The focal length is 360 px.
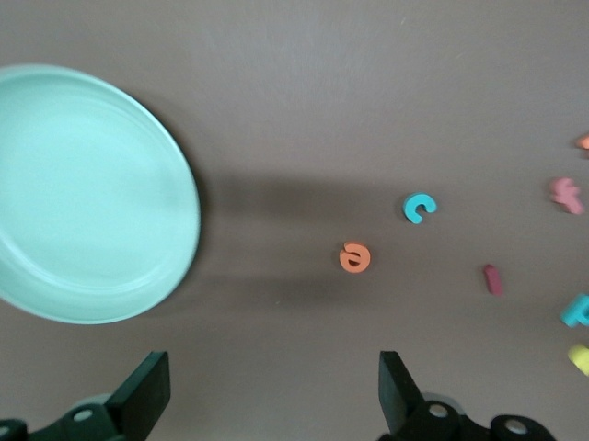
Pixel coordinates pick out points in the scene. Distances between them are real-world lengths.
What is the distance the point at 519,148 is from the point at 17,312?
17.92 inches

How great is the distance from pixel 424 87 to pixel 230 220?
0.184 meters

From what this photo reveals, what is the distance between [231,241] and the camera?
30.2 centimetres

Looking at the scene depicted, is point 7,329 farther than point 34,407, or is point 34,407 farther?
point 34,407

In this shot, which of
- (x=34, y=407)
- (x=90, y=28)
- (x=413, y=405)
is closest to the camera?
(x=413, y=405)

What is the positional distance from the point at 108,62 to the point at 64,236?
0.476 feet

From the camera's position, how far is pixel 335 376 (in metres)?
0.340

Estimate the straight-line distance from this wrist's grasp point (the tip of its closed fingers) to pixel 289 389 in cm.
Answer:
20.5

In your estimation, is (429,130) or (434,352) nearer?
(429,130)

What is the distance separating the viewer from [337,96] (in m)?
0.270

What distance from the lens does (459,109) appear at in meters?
0.272

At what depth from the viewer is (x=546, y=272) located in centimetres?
31.1

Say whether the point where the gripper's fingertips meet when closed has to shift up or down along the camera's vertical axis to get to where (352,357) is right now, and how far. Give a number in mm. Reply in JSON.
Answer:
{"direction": "down", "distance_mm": 64}

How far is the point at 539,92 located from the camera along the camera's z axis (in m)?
0.269

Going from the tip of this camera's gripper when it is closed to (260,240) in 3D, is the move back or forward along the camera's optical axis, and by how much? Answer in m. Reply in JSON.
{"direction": "forward", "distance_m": 0.137}

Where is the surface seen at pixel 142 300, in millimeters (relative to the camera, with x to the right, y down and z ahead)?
(-128, 63, 293)

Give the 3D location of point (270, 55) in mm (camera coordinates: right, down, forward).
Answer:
(-20, -125, 262)

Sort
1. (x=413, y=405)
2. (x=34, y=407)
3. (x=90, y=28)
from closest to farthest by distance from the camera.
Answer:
1. (x=413, y=405)
2. (x=90, y=28)
3. (x=34, y=407)

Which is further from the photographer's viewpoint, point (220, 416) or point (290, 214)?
point (220, 416)

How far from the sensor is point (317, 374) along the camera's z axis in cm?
34.0

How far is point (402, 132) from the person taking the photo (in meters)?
0.277

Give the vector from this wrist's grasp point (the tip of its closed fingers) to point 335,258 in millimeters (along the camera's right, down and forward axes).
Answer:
(43, -33, 142)

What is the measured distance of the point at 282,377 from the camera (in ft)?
1.118

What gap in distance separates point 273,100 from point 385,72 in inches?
3.38

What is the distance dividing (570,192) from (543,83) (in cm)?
8.9

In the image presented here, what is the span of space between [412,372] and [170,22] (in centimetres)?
36.2

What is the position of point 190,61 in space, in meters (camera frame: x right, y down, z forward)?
(-0.079, -0.121, 0.262)
